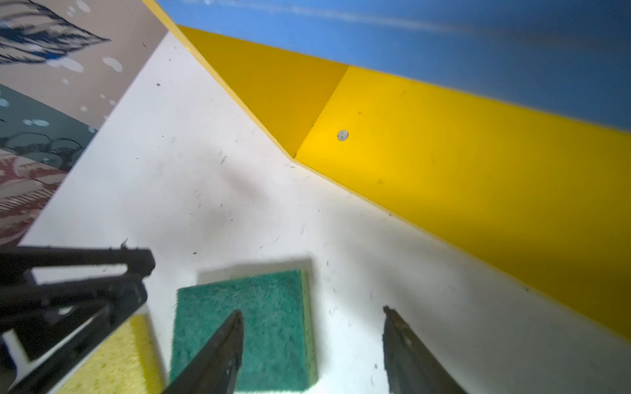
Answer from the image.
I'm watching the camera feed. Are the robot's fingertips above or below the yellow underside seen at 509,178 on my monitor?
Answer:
In the image, the robot's fingertips are below the yellow underside seen at 509,178.
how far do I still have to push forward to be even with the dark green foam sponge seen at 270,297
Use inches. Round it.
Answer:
That'd be 2 in.
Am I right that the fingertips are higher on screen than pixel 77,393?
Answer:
Yes.
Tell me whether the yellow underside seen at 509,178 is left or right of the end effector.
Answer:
That's right.
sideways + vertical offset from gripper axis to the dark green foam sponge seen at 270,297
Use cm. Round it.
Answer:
Shift 3 cm to the left and 5 cm down.
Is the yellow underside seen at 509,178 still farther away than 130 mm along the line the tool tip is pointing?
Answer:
No
